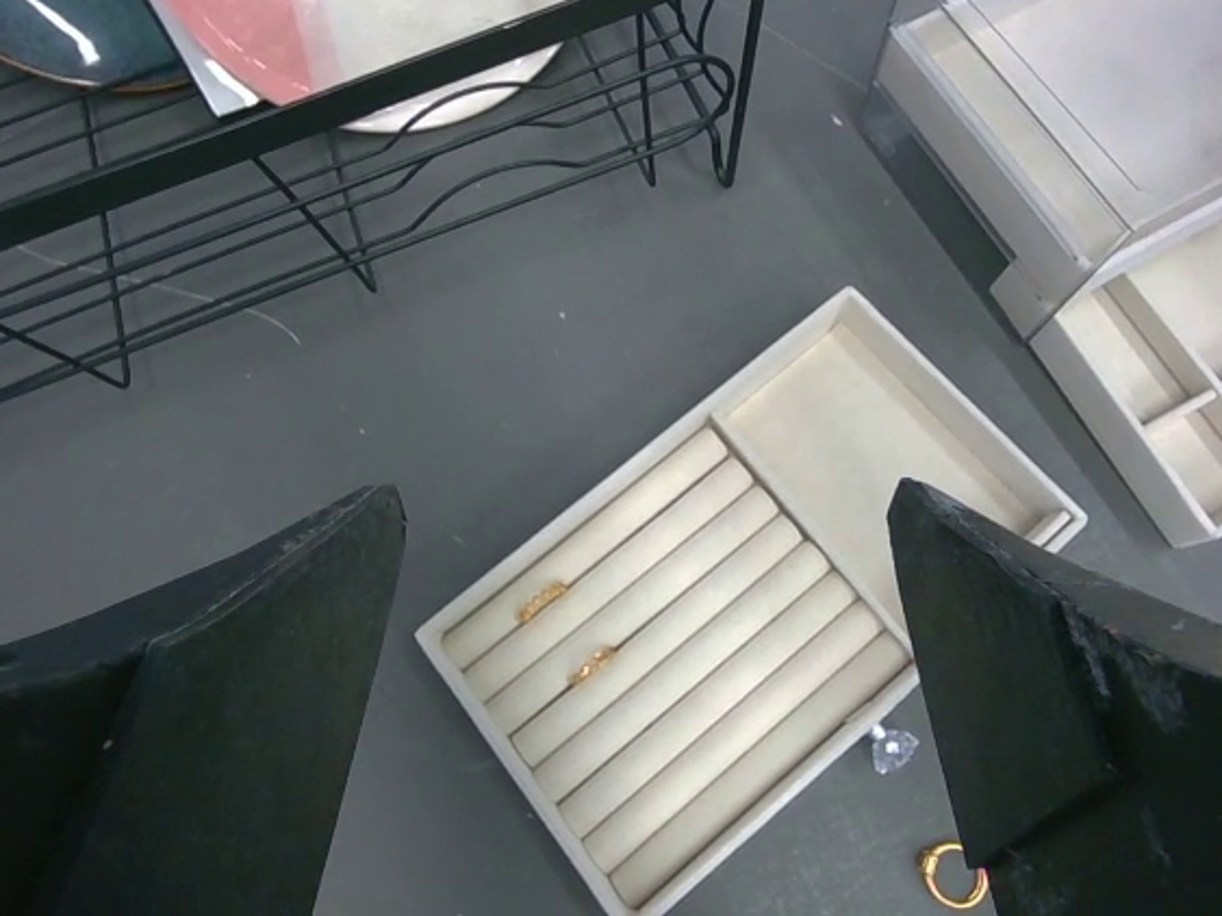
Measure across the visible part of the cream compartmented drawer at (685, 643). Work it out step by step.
Physical size ≈ 23.0 cm
Opposite edges: (522, 789), (963, 397)
Size in the image = sqrt((963 - 522)^2 + (789 - 397)^2) = 590 px
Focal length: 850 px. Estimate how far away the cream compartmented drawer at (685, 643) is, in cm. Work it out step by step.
Depth = focal length * physical size / size in the image = 850 * 23.0 / 590 = 33.1 cm
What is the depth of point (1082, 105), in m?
0.347
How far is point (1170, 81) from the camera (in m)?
0.356
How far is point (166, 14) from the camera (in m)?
0.384
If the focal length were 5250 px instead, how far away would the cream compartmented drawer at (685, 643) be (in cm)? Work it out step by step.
Depth = focal length * physical size / size in the image = 5250 * 23.0 / 590 = 204.7 cm
